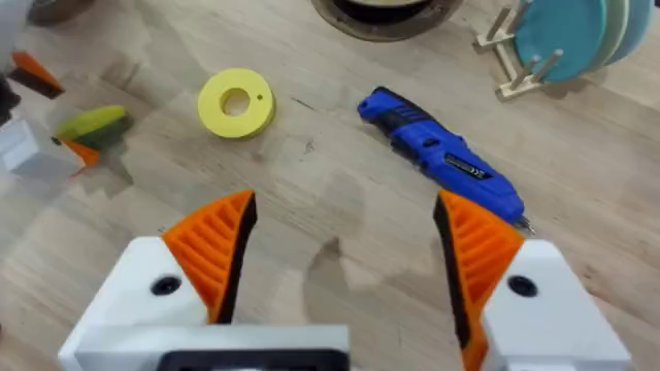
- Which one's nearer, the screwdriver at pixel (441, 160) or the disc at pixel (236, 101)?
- the screwdriver
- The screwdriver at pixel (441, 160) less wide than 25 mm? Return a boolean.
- false
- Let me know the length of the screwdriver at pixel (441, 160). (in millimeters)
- 204 mm
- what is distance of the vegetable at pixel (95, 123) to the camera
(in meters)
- 0.432 m
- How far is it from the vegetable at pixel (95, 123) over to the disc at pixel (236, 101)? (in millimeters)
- 160 mm
